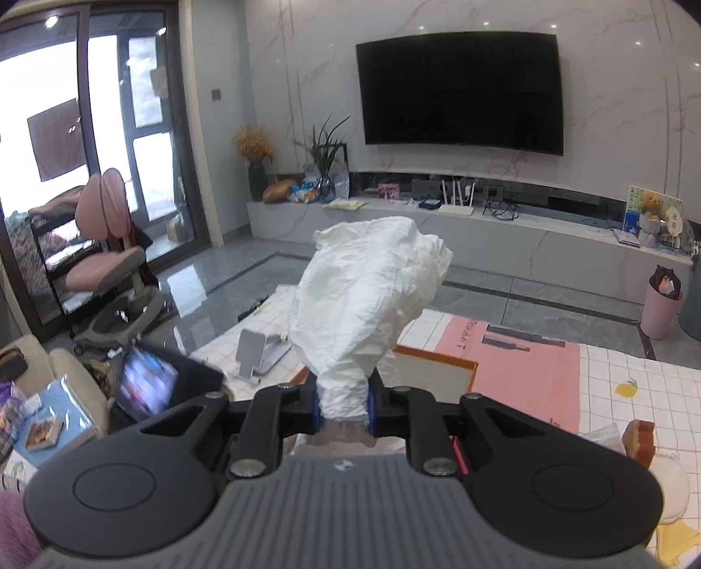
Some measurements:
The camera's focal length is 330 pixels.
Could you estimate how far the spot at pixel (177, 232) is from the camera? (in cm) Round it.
252 cm
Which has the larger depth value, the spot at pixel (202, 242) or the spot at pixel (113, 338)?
the spot at pixel (202, 242)
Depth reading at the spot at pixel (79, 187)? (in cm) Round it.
141 cm
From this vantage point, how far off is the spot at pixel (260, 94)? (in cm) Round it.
217 cm
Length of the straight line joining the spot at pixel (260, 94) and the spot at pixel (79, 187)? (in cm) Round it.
152 cm
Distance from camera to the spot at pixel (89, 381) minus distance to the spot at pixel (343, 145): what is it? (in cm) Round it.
-134 cm
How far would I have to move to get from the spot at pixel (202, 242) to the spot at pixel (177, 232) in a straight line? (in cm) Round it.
32 cm
